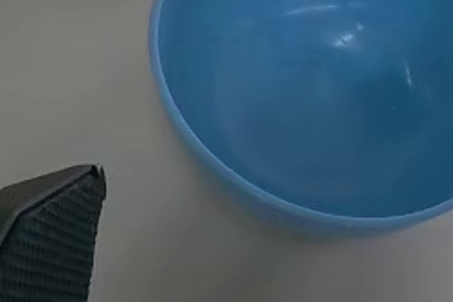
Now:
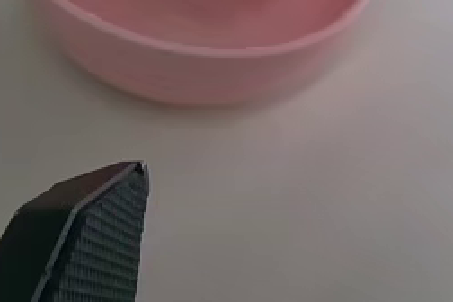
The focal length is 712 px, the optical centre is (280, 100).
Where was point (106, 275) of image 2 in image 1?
on the gripper
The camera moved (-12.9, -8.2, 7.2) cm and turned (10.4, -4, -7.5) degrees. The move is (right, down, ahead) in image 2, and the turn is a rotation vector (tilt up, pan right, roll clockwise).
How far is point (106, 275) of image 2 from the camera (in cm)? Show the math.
Match in image 1: it moves with the camera, so can't triangulate
Depth by eye ≈ 8.1 cm
